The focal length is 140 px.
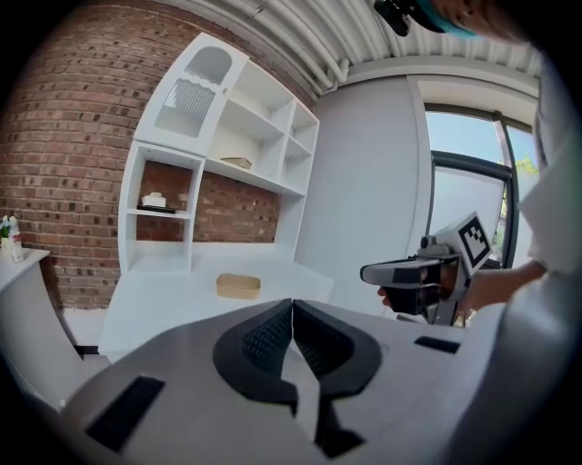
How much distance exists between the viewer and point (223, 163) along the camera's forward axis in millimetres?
546

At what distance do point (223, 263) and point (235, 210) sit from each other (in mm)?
413

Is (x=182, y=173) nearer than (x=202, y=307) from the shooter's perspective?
No

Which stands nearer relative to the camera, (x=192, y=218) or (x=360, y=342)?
(x=360, y=342)

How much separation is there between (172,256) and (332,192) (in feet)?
4.11

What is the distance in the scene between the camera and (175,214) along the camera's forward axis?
0.45m

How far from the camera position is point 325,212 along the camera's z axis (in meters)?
1.21

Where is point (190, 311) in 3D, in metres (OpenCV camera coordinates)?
(-0.302, 0.246, 0.326)

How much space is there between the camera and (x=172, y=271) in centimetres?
47.5

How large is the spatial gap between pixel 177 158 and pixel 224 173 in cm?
29.2

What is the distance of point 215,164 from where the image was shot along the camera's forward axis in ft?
1.86

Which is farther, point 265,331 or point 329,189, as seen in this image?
point 329,189

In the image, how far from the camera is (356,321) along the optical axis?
0.06 m

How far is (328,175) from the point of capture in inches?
47.38

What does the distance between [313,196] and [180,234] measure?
44.39 inches

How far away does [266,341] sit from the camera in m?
0.06

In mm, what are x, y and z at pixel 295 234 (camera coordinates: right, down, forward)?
(36, 27, 1043)
